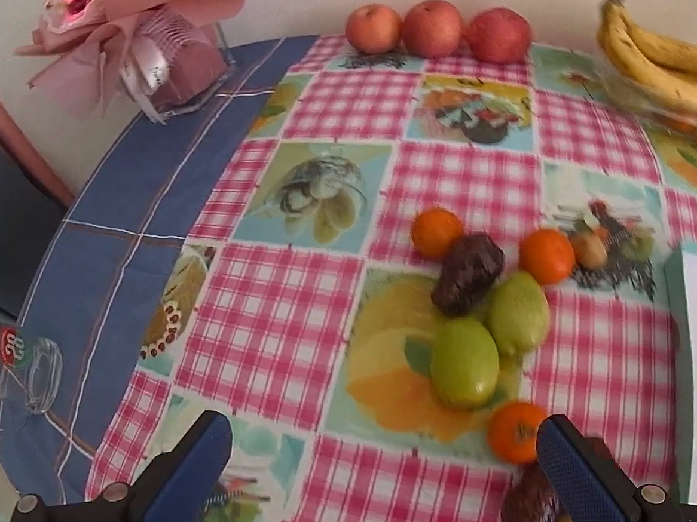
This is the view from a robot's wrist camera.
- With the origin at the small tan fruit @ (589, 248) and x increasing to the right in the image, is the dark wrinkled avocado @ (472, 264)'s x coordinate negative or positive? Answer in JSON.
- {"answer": "negative"}
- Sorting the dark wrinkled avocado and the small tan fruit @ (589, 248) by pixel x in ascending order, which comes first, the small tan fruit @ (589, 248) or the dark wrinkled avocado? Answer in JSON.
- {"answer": "the dark wrinkled avocado"}
